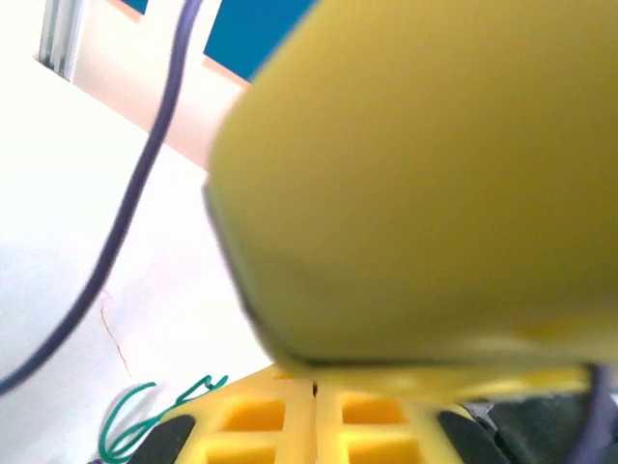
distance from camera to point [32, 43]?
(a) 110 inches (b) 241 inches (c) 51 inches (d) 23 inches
d

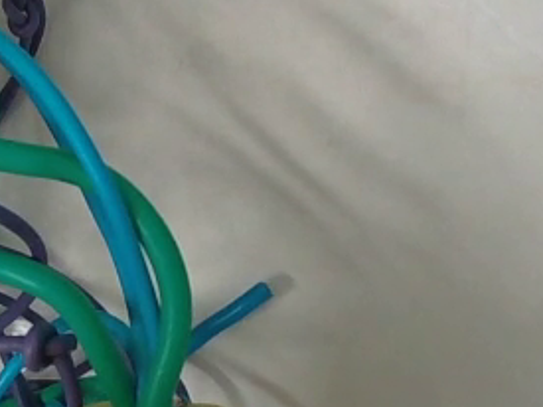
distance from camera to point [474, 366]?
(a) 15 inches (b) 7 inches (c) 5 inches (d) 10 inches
c

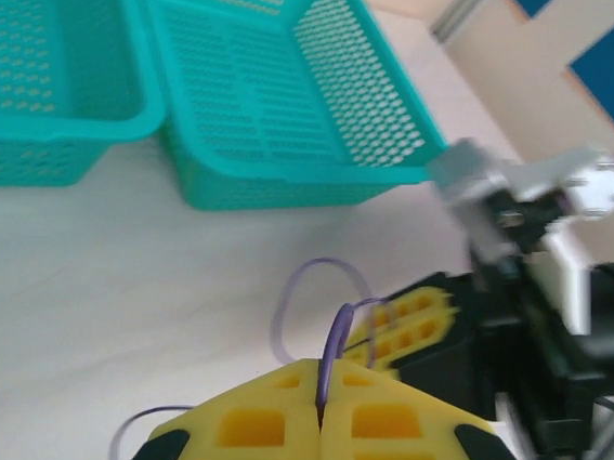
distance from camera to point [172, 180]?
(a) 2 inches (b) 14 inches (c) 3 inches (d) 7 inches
b

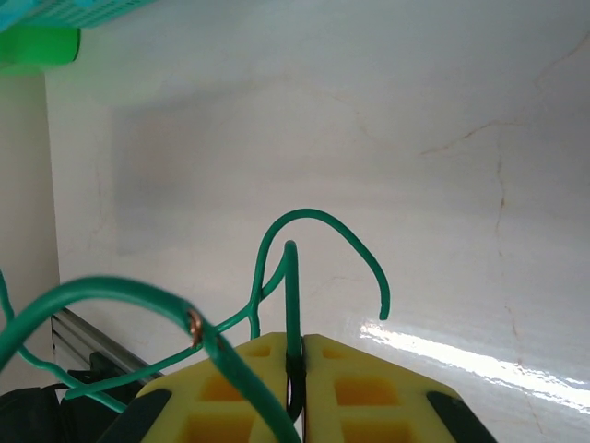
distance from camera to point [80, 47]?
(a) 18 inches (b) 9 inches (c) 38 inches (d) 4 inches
a

